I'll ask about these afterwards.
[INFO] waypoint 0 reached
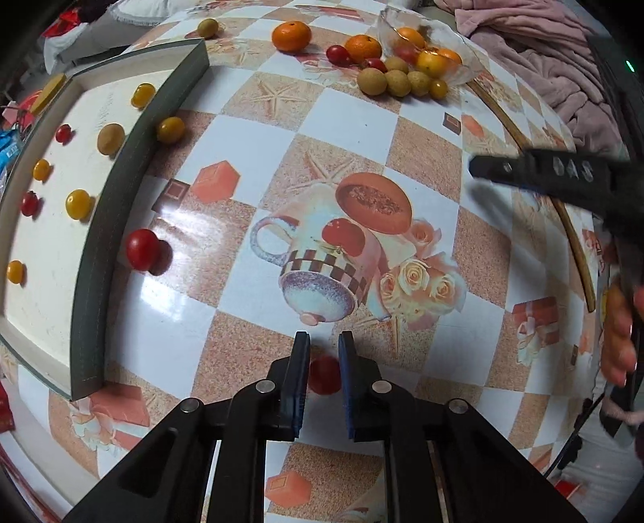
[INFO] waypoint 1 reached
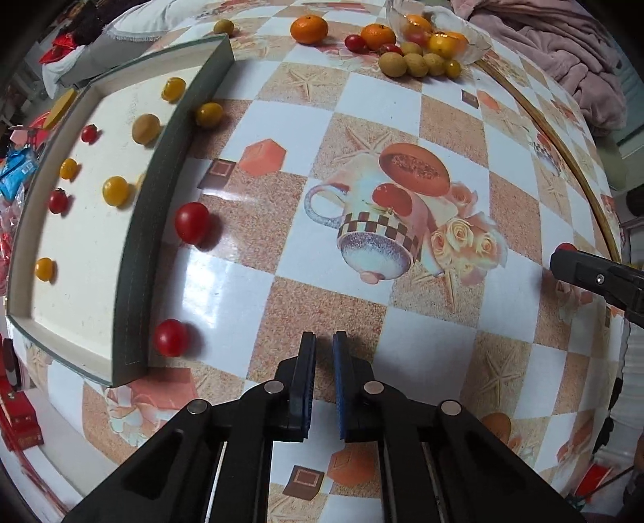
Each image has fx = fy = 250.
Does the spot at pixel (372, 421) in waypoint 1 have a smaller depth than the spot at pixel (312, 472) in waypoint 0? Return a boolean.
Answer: true
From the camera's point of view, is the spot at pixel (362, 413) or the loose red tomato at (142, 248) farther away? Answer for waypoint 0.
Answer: the loose red tomato at (142, 248)
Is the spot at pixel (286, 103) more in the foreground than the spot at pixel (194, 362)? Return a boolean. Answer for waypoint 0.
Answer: false
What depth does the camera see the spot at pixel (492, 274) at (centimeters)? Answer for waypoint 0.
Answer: 16.4 cm
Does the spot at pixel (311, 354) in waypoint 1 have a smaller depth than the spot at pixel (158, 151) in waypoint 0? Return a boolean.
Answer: true
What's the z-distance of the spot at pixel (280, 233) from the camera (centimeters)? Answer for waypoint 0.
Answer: 14.2 cm
